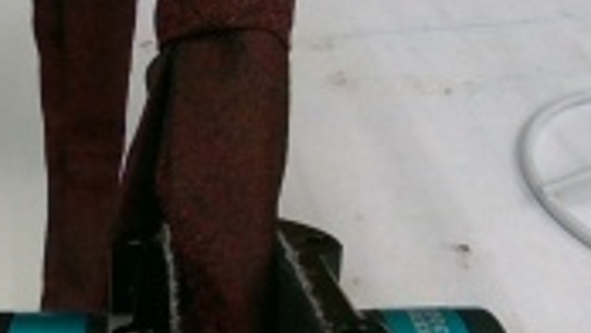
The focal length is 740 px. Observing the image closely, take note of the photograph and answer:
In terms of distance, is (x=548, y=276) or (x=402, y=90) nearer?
(x=548, y=276)

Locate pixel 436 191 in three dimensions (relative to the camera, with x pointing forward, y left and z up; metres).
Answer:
(0.349, -0.060, -0.012)

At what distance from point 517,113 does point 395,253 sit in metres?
0.124

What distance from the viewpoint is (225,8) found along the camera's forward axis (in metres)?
0.085

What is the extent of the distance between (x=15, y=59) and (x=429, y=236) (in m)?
0.243

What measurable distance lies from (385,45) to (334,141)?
0.095 meters

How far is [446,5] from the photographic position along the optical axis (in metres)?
0.483

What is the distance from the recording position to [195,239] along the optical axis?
87 millimetres

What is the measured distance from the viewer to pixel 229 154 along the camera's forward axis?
0.086 m

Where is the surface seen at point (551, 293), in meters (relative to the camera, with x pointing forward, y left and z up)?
(0.309, -0.097, -0.051)

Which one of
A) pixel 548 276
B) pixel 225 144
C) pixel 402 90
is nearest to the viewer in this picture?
pixel 225 144

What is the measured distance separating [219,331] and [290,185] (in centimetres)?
25.4

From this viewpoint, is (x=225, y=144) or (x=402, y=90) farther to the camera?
(x=402, y=90)

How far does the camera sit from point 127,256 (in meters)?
0.086

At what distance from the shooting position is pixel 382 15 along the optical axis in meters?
0.468

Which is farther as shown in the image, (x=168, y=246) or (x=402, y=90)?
(x=402, y=90)

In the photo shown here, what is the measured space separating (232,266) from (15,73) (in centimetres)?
34.5

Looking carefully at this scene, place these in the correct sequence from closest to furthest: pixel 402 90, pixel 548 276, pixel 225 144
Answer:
pixel 225 144
pixel 548 276
pixel 402 90

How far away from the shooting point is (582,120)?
0.403m

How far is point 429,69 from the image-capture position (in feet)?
1.399

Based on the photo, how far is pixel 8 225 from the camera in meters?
0.304

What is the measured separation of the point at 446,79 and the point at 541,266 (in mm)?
133

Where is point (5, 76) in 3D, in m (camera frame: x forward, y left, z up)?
(0.390, 0.158, 0.050)
